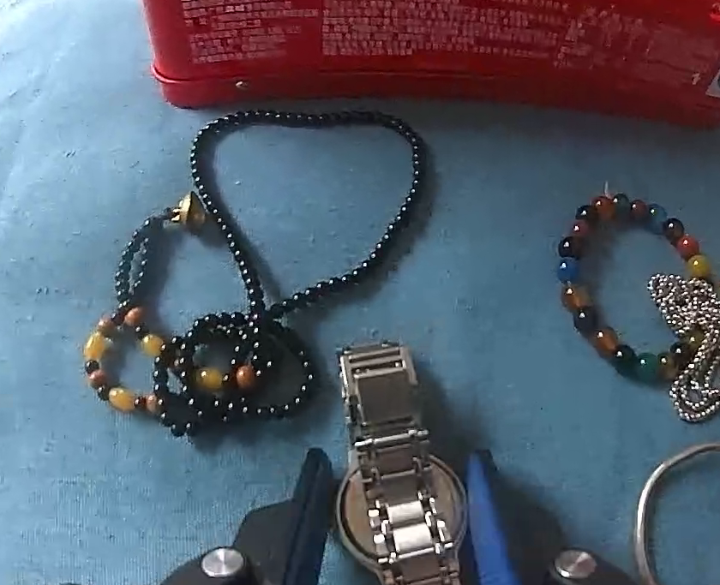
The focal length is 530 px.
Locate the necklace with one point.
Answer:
(310, 223)

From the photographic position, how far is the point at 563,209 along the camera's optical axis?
16.5cm

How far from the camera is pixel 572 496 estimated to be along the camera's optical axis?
0.120m

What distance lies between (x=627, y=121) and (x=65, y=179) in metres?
0.216

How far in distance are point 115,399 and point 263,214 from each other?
0.068 metres

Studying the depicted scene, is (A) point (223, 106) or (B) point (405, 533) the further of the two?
(A) point (223, 106)

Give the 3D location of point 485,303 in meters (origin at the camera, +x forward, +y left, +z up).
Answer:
(0.146, -0.035, -0.003)

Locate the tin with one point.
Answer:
(457, 26)

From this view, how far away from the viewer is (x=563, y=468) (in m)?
0.124

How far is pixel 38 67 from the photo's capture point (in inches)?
7.48

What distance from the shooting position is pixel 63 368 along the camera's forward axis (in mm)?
129

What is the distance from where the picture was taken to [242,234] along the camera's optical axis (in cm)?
15.1

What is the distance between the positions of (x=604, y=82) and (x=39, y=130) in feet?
0.714

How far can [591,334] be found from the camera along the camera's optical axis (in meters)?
0.140

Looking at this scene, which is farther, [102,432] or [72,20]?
[72,20]

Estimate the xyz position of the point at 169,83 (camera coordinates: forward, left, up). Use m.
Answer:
(0.168, 0.068, 0.075)

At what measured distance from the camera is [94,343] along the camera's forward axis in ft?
0.426

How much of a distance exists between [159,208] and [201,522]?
9.3 centimetres

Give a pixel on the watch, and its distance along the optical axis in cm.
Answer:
(397, 497), 10.4 cm
